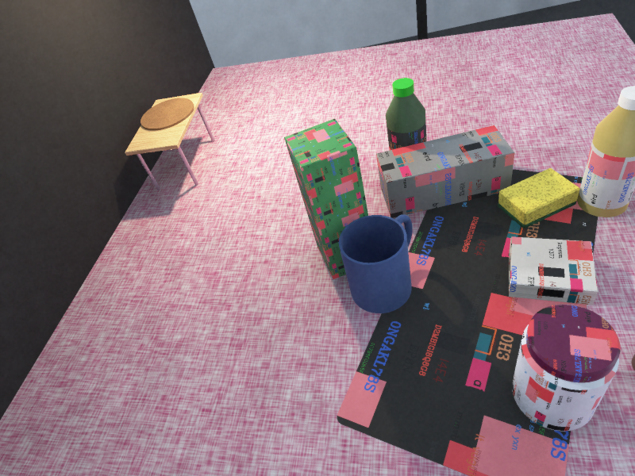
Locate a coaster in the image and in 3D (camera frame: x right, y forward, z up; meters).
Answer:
(167, 114), at (-0.279, 0.850, 0.229)

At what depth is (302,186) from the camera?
0.55 meters

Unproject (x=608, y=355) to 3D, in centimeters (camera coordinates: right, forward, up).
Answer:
(23.7, 37.4, -9.5)

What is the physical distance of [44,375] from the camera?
2.047 ft

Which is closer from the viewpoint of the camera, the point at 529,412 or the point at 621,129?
the point at 529,412

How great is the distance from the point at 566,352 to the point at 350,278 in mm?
248

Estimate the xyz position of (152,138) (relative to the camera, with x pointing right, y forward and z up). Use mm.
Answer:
(-291, 808, 175)

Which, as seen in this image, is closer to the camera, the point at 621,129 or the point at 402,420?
the point at 402,420

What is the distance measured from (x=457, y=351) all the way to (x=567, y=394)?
0.15 meters

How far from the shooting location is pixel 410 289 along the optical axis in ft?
1.93

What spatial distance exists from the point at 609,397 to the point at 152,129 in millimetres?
780

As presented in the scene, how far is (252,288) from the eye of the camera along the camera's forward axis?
2.148 ft

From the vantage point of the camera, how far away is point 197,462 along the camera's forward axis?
49.9cm

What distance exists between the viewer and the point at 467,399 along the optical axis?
486 mm

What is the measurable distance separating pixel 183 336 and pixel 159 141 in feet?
1.18

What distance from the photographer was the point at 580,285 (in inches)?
20.48

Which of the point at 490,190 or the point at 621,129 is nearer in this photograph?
the point at 621,129

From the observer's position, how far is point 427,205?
683 millimetres
